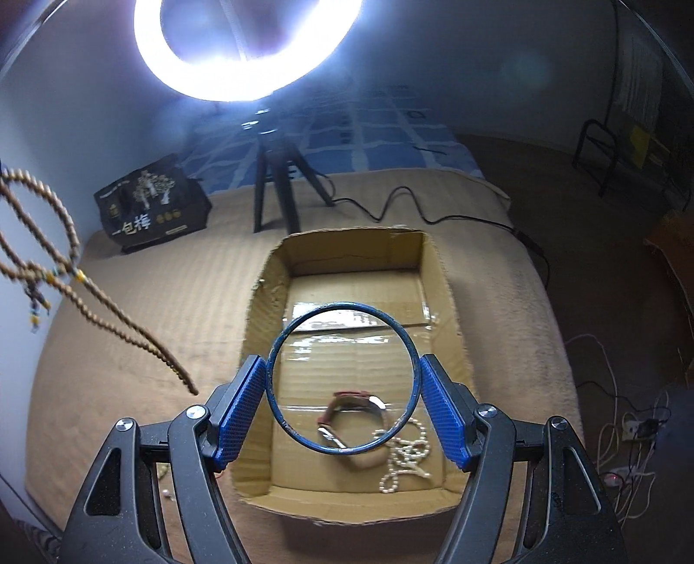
**Question:** I'm trying to tell which is farther from the camera, the tan bed cover at (129,351) or the surface at (308,457).
**Answer:** As for the tan bed cover at (129,351) and the surface at (308,457), the farther away is the tan bed cover at (129,351).

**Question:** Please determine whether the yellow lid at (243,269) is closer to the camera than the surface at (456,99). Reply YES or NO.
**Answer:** I can't answer that: there isn't a yellow lid in the photo.

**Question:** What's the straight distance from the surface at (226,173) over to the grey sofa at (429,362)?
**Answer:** I'd need a view that shows the grey sofa, and this one doesn't.

**Question:** Please report the distance between the lens and the open cardboard box at (260,313).
**Answer:** Looking through the camera, the open cardboard box at (260,313) is about 24.6 cm away.

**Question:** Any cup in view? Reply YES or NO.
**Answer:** NO.

